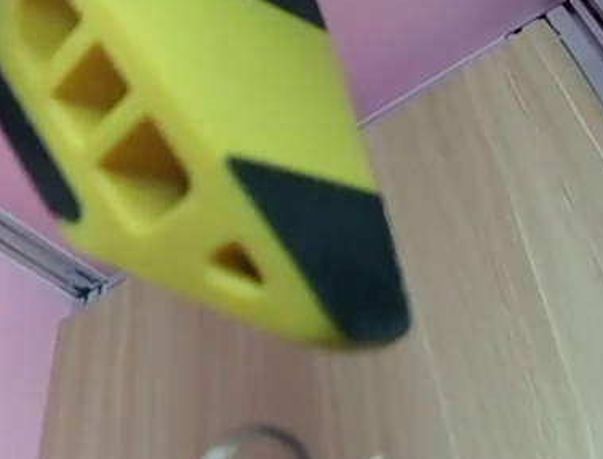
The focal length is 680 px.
Query: how far away is the spot at <397, 445> from the camera in this shot
In millimeters, please. Just the number.
Result: 451
Query: Camera distance of the spot at <360, 421> in millimeters? Just the number.
Result: 482
Query: From the spot at <360, 421>, how far is the spot at <515, 187> in millimeters? Just the number.
Result: 212
Query: How far away does the spot at <285, 274> sit from the point where this was shot in millimeters? Just the number.
Result: 67
Query: Give me the range from the camera to the spot at <594, 445>. In millimeters, please. Just the number.
Result: 360
Query: Estimate how far from the lens the spot at <50, 367> is. In millimeters, please. Just the number.
Result: 823
